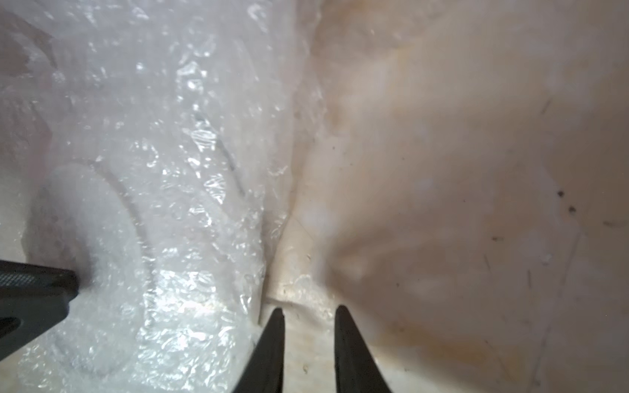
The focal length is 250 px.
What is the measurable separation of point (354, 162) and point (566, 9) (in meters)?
0.078

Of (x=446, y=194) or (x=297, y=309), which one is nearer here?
(x=446, y=194)

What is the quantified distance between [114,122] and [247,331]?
0.381 feet

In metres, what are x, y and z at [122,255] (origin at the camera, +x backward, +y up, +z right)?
(-0.132, -0.030, -0.105)

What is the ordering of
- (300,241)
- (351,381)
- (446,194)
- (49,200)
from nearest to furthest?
1. (351,381)
2. (446,194)
3. (300,241)
4. (49,200)

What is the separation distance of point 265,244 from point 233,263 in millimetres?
19

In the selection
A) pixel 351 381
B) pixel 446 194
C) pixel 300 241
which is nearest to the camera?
pixel 351 381

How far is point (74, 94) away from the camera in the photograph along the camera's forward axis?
117mm

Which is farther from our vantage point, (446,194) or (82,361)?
(82,361)

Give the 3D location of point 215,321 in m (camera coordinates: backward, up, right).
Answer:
(-0.128, -0.059, -0.051)

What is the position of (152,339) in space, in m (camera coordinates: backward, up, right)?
(-0.136, -0.073, -0.089)

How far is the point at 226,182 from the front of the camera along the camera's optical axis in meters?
0.113

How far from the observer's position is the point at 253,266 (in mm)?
122

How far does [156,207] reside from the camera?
0.393 ft

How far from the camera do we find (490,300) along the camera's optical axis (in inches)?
3.71

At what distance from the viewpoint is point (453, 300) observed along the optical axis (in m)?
0.098

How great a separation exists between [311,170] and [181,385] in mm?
131

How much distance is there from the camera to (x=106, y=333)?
0.481 feet

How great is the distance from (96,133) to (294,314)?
0.130 metres

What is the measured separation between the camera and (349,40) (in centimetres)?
9.8

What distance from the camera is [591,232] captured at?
8.3 centimetres

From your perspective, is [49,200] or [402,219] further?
[49,200]

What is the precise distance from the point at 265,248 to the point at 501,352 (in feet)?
0.319
